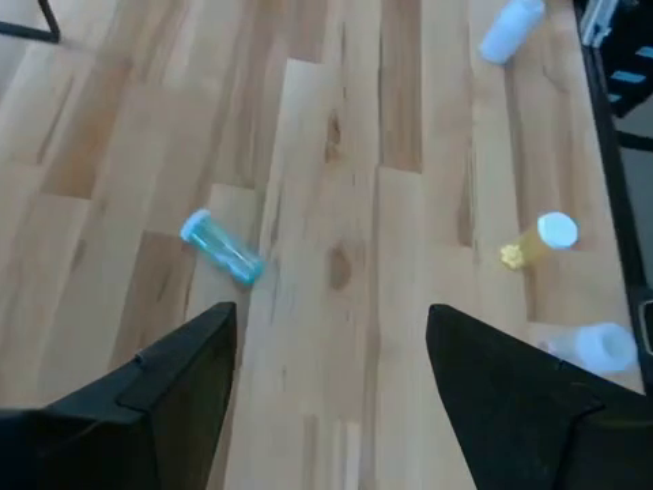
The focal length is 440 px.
Relative to the end effector, the small green-tinted vial near x=203, y=232 falls on the left.
The camera depth at the small green-tinted vial near x=203, y=232 is 32.1 centimetres.
To line up with the broad white cap near x=557, y=225, the gripper must shift right.
The fingertips would come level with the broad white cap near x=557, y=225 after a forward move of 20.7 centimetres.
